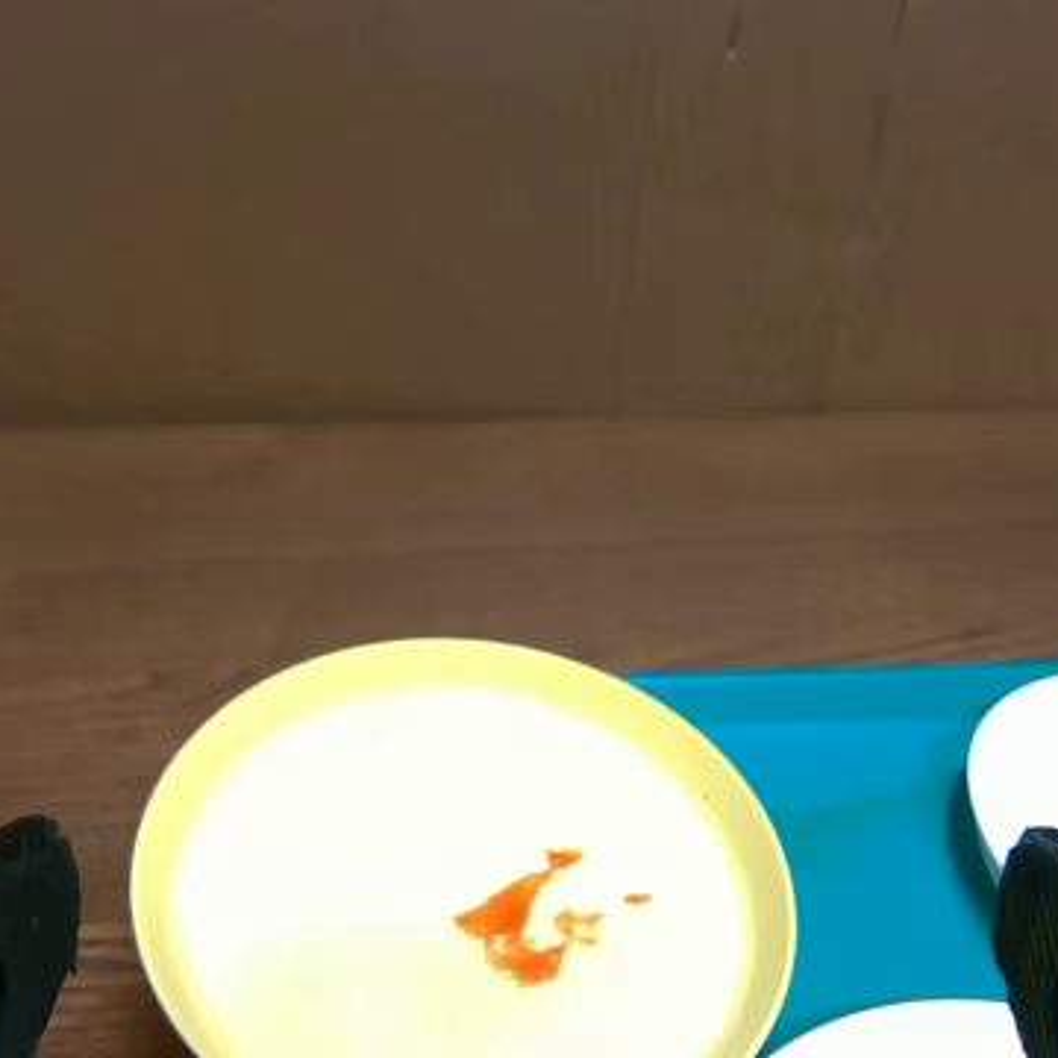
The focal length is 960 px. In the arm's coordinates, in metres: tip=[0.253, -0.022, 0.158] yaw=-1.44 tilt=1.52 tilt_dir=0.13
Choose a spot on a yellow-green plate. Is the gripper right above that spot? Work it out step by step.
Yellow-green plate: at (465, 862)
Going straight down, the gripper lands: below the picture
Error right in the picture ~ -0.013 m
Error up in the picture ~ 0.139 m
Picture right, in the arm's axes = (cos(yaw), sin(yaw)) = (cos(-1.44), sin(-1.44)) = (0.130, -0.991)
Picture up, in the arm's axes = (-sin(yaw), cos(yaw)) = (0.991, 0.130)
Move = error right * picture right + error up * picture up = -0.013 * (0.130, -0.991) + 0.139 * (0.991, 0.130) = (0.136, 0.031) m
New position = tip + move = (0.253, -0.022) + (0.136, 0.031) = (0.389, 0.009) m
Distance to move = sqrt(0.136**2 + 0.031**2) = 0.139 m
Lined up (within 0.02 m)? 0.139 >= 0.02, so no
